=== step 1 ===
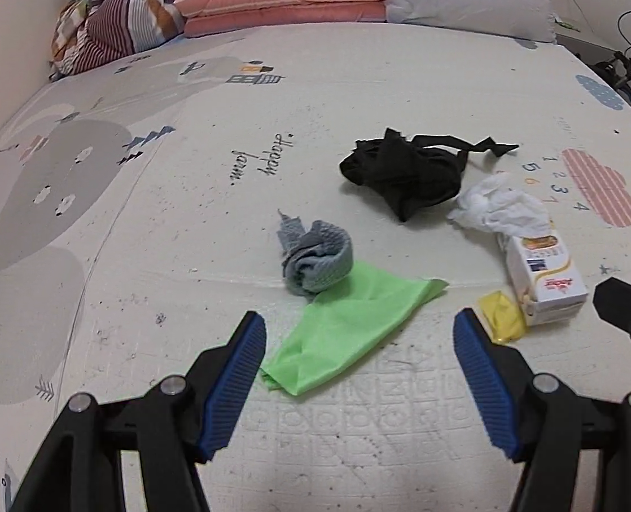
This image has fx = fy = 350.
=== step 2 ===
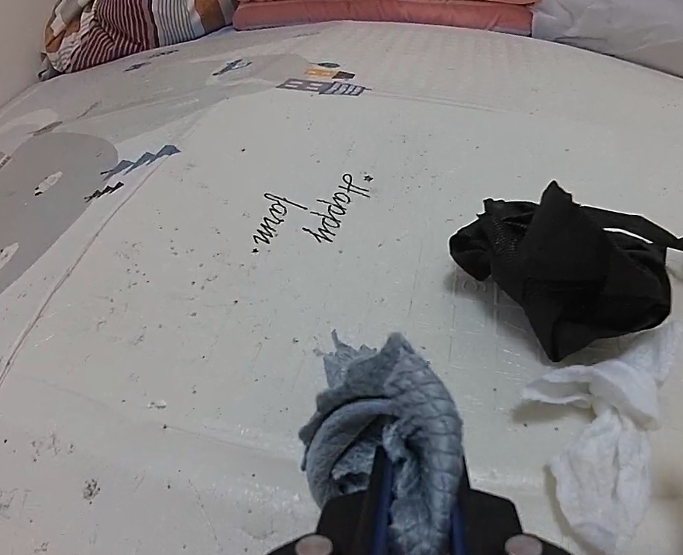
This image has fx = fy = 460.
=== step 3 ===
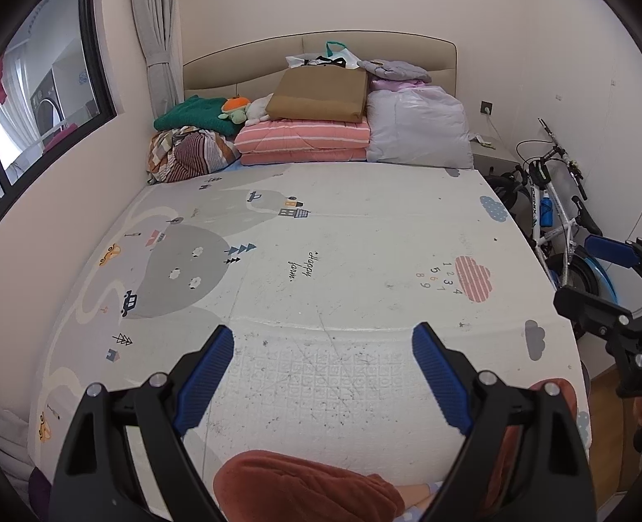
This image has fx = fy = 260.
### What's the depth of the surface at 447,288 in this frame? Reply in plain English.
About 58.2 cm from the camera.

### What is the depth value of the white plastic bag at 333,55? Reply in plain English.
99.7 cm.

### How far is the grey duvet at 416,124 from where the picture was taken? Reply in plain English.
That's 88.0 cm.

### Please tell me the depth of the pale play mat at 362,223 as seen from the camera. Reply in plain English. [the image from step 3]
The pale play mat at 362,223 sits about 76.4 cm away.

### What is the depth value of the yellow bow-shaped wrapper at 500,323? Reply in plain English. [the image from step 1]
Estimated at 24.8 cm.

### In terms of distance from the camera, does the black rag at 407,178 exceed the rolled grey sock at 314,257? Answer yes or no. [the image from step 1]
Yes.

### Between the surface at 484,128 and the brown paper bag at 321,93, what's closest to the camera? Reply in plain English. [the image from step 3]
The brown paper bag at 321,93 is in front.

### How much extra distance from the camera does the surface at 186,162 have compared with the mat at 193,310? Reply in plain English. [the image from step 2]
10.9 cm.

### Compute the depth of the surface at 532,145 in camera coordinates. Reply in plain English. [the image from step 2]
Somewhere near 39.0 cm.

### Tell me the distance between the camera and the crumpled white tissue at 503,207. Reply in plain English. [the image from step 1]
Close to 27.8 cm.

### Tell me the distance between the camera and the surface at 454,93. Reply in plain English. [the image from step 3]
Roughly 112.5 cm from the viewpoint.

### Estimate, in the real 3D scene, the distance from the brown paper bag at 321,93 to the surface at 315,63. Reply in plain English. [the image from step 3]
Around 29.9 cm, point to point.

